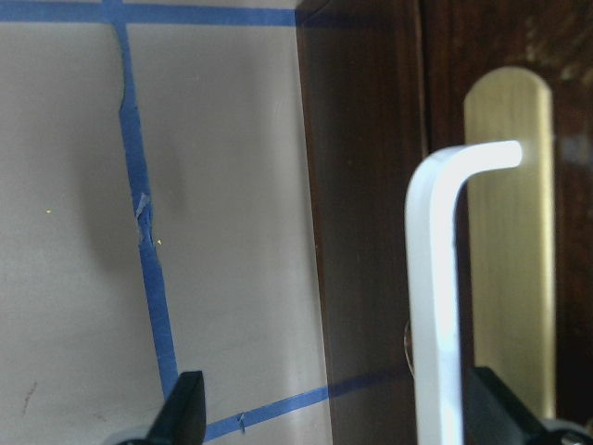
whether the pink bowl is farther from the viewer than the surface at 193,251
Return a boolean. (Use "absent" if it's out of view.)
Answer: absent
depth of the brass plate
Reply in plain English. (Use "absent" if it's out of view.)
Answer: That's 13.0 cm.
